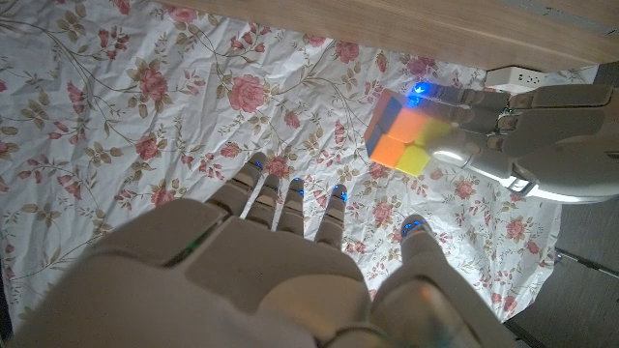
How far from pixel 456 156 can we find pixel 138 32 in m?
0.595

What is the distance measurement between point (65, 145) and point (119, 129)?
108 mm

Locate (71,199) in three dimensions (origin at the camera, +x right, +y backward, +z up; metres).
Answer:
(-0.532, -0.477, -0.036)

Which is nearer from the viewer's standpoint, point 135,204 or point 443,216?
point 135,204

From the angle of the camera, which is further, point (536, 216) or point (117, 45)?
point (536, 216)

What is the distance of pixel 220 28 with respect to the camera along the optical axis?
47.1cm

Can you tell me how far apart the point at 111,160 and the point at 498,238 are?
3.876 ft

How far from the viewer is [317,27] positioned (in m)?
0.478

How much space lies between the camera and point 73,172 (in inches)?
18.38

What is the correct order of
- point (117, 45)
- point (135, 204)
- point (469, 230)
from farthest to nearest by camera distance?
point (469, 230) → point (135, 204) → point (117, 45)

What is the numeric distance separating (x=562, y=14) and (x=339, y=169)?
1.537ft

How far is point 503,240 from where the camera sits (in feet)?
2.557

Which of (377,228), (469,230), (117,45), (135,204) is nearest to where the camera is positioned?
(117,45)

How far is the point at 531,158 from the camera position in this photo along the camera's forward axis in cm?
15.9

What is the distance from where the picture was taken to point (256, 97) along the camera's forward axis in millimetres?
517

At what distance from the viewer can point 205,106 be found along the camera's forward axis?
49.5 cm

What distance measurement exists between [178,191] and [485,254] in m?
0.974

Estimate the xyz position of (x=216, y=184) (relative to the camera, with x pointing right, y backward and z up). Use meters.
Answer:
(-0.238, -0.532, -0.006)

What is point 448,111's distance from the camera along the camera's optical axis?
0.785 feet

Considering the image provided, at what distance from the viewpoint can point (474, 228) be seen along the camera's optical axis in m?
0.713

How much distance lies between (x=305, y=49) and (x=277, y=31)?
0.237 feet

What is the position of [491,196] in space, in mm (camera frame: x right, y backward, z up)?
(597, -725, -46)
